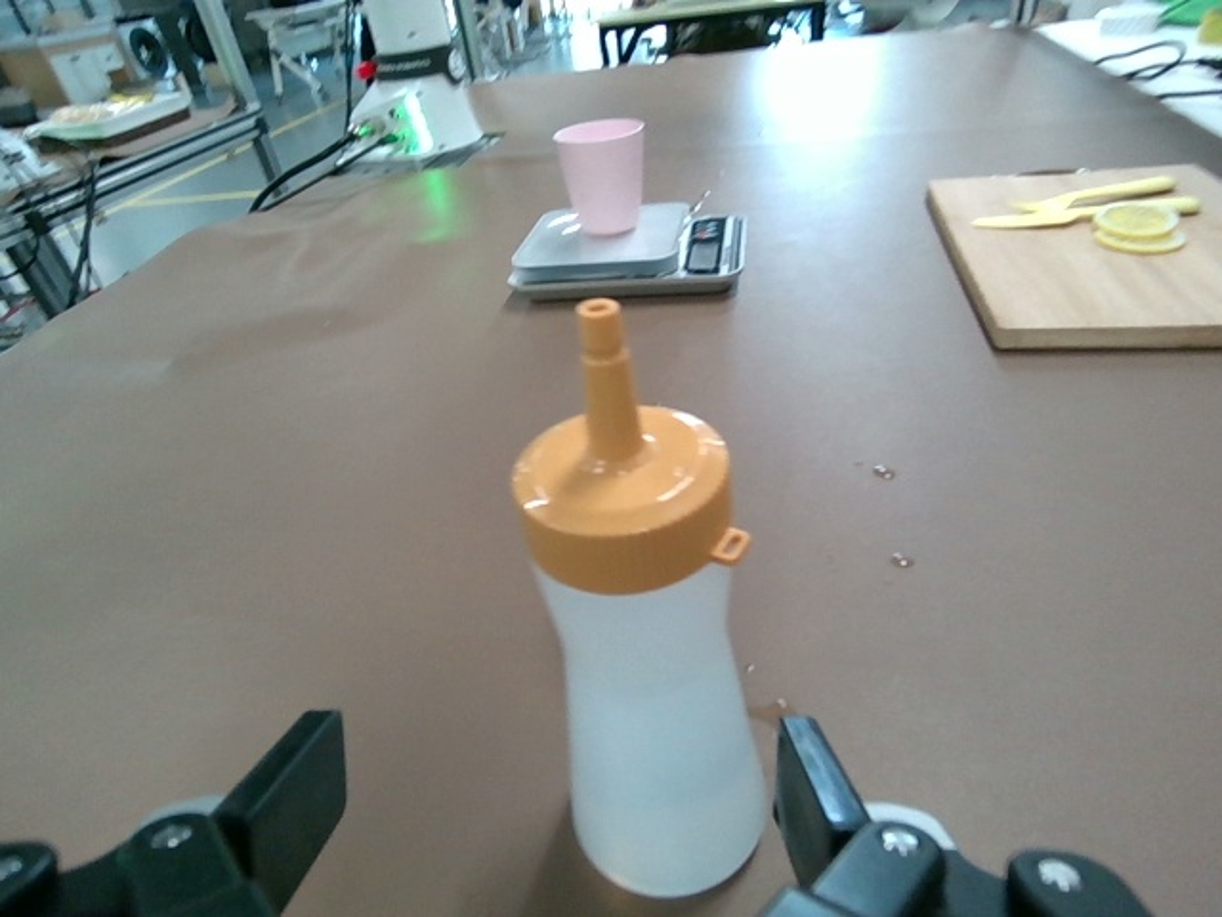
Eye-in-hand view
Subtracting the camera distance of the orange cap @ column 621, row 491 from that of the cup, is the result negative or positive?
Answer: positive
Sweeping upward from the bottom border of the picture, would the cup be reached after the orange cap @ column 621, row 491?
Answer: yes
